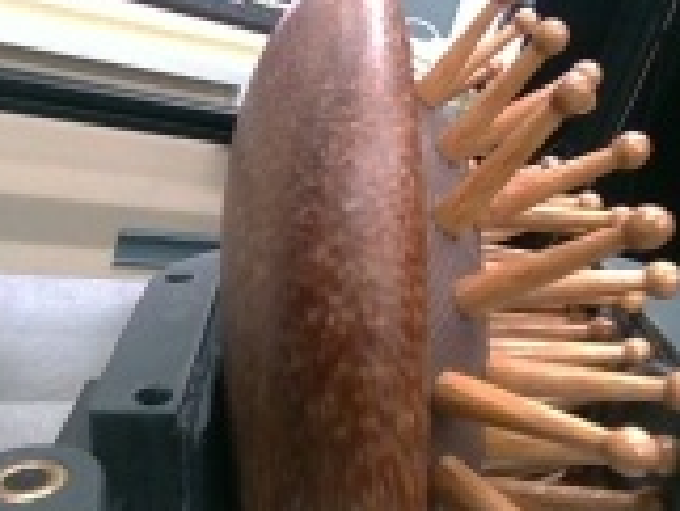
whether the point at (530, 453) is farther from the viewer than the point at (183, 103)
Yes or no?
no
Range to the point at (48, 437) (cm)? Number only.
157.0
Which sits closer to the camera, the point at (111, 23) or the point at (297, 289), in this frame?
point at (297, 289)
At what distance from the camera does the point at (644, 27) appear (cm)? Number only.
129.1
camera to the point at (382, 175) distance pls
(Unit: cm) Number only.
7.5
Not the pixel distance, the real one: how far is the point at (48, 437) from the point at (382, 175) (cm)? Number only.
161.2
